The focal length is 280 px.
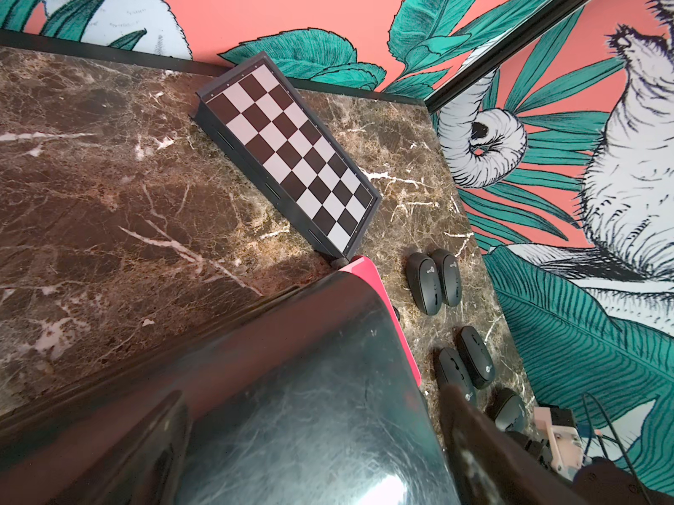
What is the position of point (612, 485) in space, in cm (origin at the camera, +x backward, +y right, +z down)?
(-26.9, 23.3, 18.6)

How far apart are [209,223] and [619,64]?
2.266 feet

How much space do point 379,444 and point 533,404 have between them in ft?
2.15

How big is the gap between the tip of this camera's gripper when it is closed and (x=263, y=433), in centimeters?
3.0

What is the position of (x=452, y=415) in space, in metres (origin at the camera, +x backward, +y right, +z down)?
(-0.091, 0.035, 0.046)

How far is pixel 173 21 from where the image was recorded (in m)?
0.30

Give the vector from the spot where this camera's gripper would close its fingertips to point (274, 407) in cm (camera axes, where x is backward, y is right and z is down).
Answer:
(-1.9, -1.8, 1.1)

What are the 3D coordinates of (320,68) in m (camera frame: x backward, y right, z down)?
(-0.469, -0.030, -0.290)

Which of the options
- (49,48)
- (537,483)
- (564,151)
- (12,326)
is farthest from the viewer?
(564,151)

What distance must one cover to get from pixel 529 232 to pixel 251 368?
27.91 inches

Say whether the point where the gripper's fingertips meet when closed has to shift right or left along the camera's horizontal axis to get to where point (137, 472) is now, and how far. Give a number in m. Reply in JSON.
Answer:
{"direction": "left", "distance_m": 0.040}

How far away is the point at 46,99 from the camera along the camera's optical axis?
0.23m

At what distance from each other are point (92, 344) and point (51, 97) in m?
0.21

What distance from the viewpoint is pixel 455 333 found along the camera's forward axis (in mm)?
524

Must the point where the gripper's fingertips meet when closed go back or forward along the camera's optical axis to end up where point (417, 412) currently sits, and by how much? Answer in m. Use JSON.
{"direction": "forward", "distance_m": 0.065}

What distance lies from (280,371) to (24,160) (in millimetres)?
279

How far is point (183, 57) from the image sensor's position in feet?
1.12

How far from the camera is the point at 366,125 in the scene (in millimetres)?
511

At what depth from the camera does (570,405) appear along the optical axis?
26.76 inches

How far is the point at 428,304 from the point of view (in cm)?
46.0

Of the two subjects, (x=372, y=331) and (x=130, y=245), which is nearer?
(x=372, y=331)

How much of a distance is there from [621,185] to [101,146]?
77.7 cm

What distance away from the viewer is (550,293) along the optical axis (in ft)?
2.15

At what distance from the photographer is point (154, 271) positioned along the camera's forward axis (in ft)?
0.83

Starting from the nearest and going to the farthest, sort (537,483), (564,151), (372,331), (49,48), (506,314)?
(537,483), (372,331), (49,48), (564,151), (506,314)

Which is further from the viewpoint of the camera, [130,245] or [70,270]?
[130,245]

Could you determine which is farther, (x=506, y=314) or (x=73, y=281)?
(x=506, y=314)
